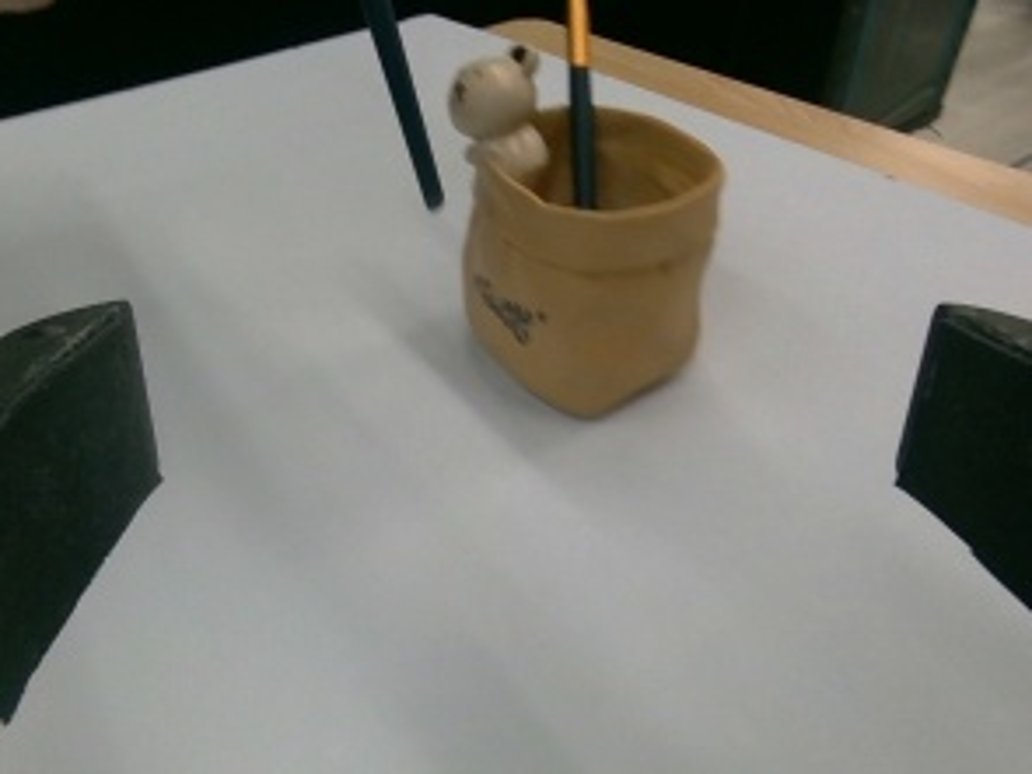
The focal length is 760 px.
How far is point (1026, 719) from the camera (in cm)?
17.0
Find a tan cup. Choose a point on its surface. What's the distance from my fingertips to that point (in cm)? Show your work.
Where the fingertips would meet: at (544, 397), depth ~ 11.2 cm
Tan cup: at (582, 278), depth ~ 21.6 cm
Forward = object depth - fingertip depth = 21.6 - 11.2 = 10.4 cm
Right of the fingertips ~ 1.9 cm
Down from the fingertips ~ -2.8 cm
Total distance = sqrt(forward**2 + right**2 + down**2) = sqrt(10.4**2 + 1.9**2 + (-2.8)**2) = 10.9 cm
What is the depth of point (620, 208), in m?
0.266
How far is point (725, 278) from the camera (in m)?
0.311
